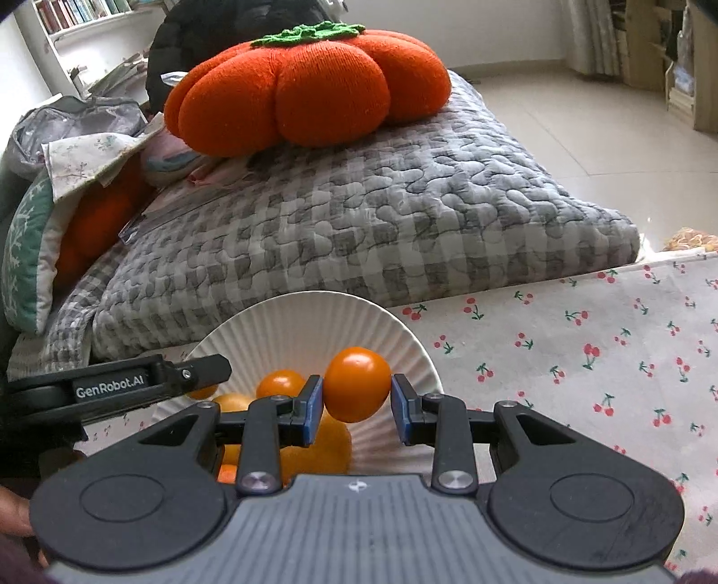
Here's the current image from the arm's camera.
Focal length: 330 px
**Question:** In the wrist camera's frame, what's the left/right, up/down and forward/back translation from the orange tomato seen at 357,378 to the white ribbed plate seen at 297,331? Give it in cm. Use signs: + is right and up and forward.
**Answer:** (-4.1, 1.1, 9.4)

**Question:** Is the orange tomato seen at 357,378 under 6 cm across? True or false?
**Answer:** true

